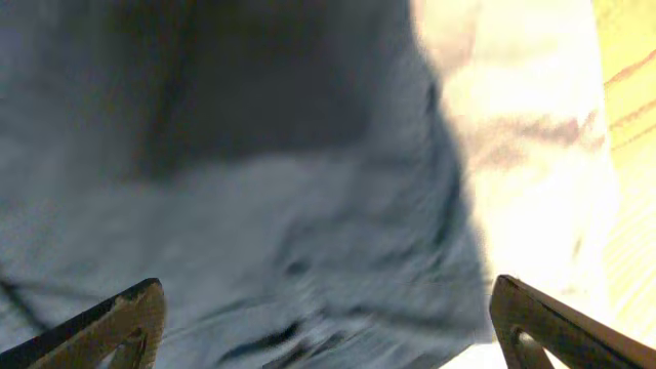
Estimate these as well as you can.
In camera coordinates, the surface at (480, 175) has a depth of 0.203 meters.
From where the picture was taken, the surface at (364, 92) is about 0.191 meters away.
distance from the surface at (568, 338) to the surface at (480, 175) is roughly 0.149 meters
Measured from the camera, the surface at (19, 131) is 0.179 meters away.
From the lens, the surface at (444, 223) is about 0.207 meters away.
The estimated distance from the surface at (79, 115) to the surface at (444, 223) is 0.219 meters.
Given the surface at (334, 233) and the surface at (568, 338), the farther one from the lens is the surface at (334, 233).
